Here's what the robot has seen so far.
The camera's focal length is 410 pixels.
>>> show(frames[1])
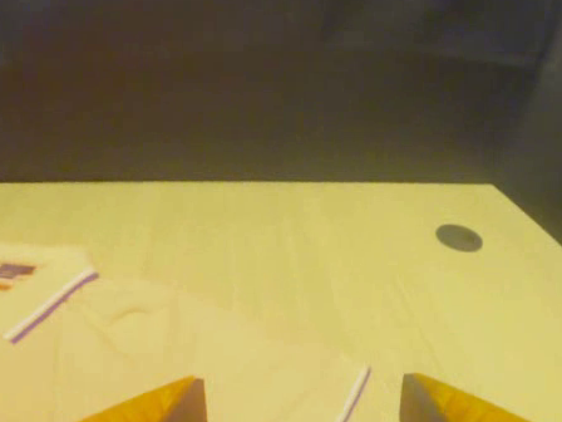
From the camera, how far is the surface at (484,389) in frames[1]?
Approximately 219mm.
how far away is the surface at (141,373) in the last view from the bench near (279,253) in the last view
Approximately 176mm.
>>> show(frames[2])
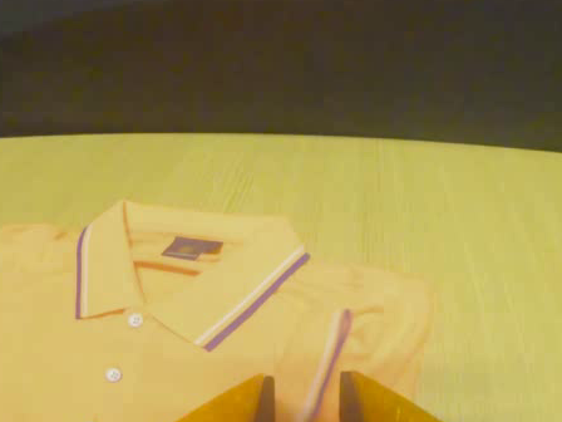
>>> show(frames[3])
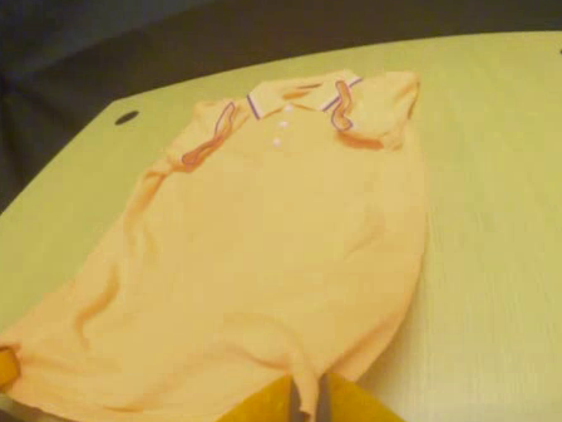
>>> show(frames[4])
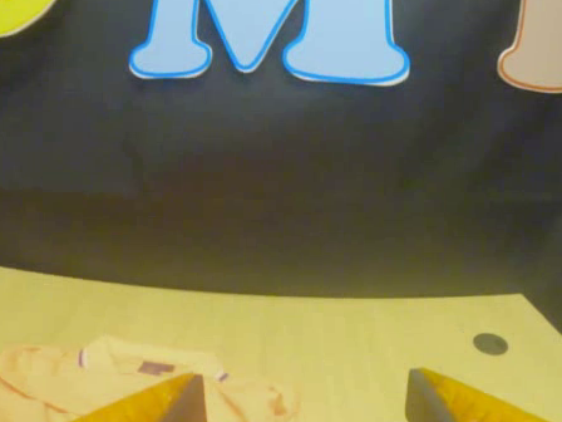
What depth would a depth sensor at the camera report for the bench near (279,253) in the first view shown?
Approximately 361mm.
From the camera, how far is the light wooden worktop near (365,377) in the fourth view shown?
Approximately 426mm.
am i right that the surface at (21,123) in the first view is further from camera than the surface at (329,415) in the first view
Yep.
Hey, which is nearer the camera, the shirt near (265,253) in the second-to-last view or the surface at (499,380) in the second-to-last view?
The surface at (499,380) in the second-to-last view.
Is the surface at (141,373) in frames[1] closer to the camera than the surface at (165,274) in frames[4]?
Yep.
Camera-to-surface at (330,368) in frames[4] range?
Approximately 443mm.
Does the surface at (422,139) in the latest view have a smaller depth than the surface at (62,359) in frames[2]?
Nope.
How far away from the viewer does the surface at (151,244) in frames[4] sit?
Approximately 557mm.
